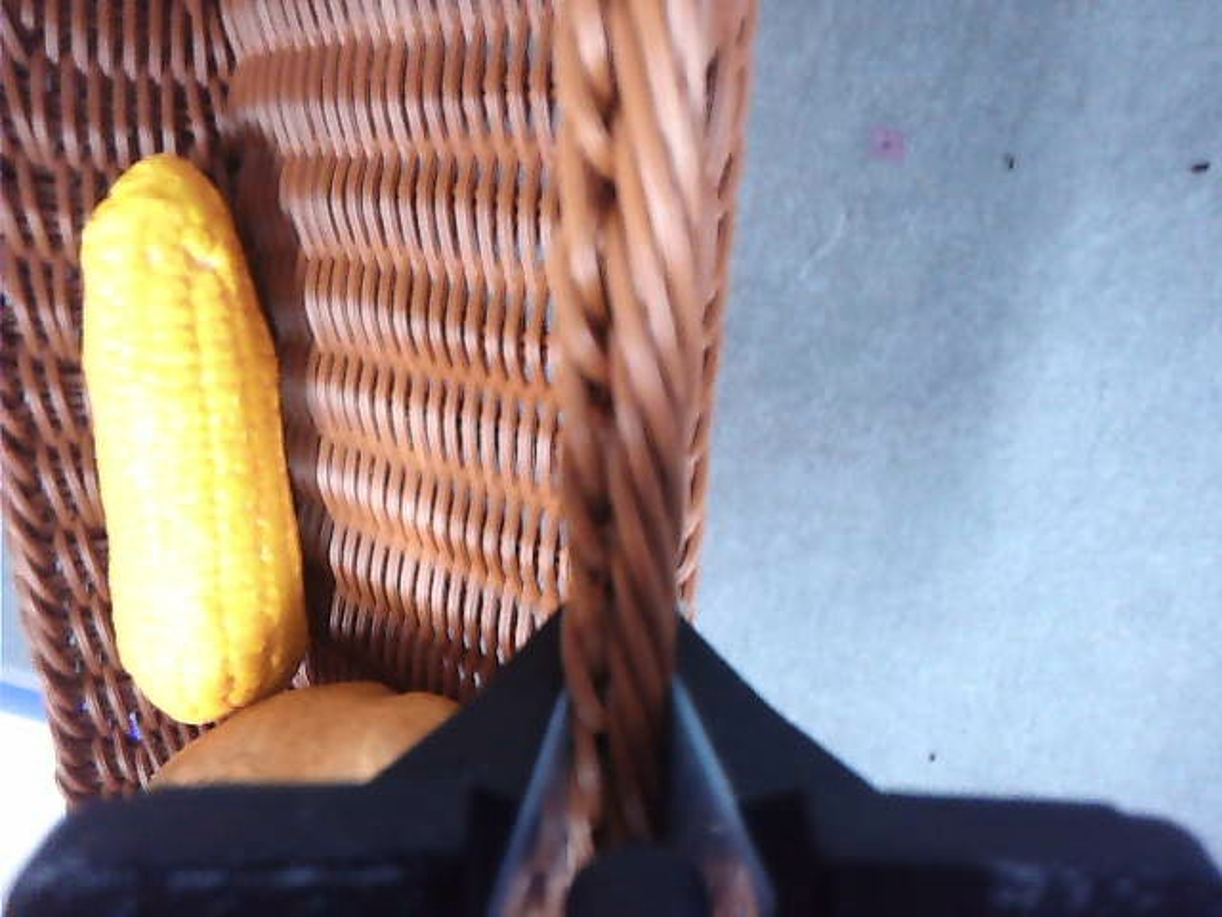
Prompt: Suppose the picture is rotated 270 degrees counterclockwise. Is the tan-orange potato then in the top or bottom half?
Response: top

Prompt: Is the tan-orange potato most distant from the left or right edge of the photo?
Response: right

